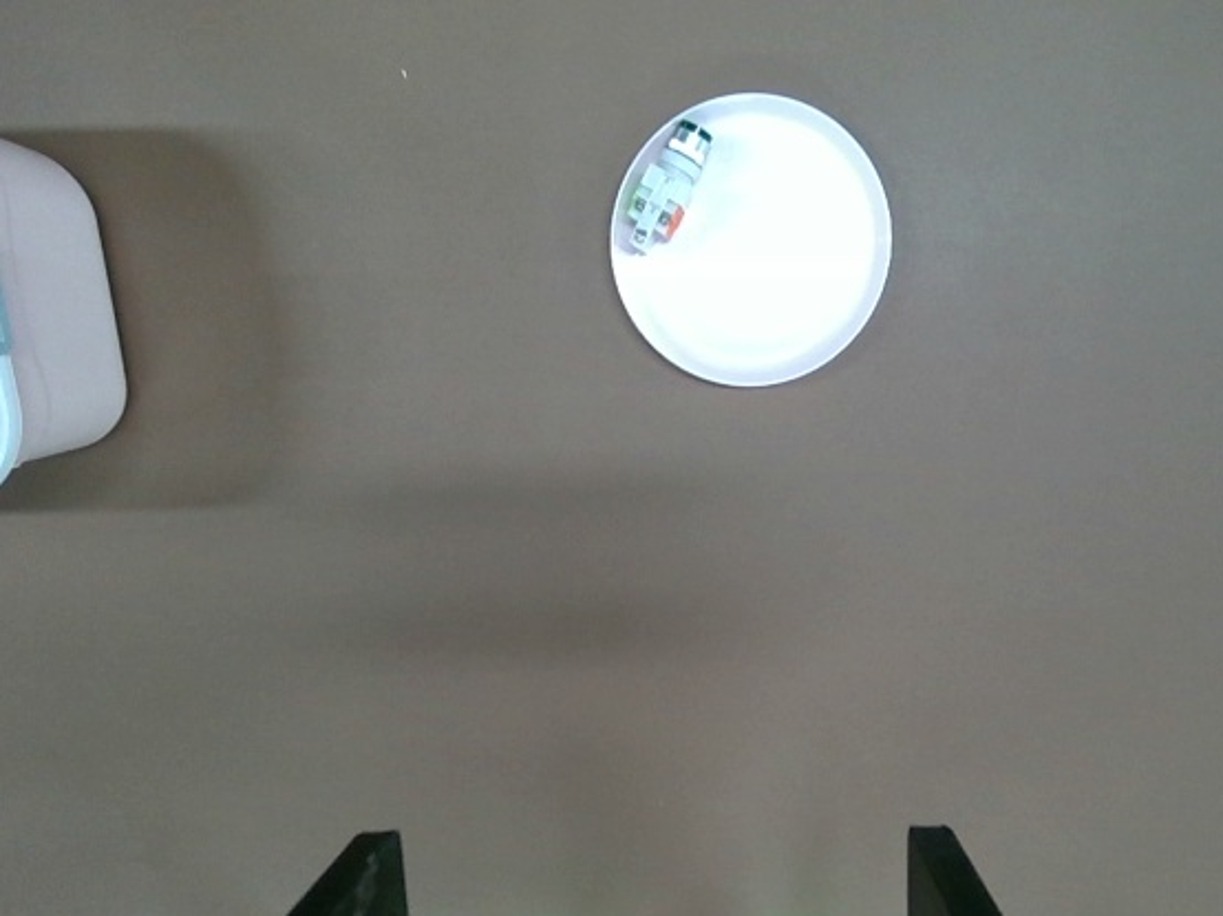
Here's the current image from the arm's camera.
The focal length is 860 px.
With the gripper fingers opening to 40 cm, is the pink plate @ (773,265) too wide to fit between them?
No.
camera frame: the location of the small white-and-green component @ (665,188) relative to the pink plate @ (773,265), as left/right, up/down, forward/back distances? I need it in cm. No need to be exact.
Left by 7 cm / up by 4 cm / back by 4 cm.
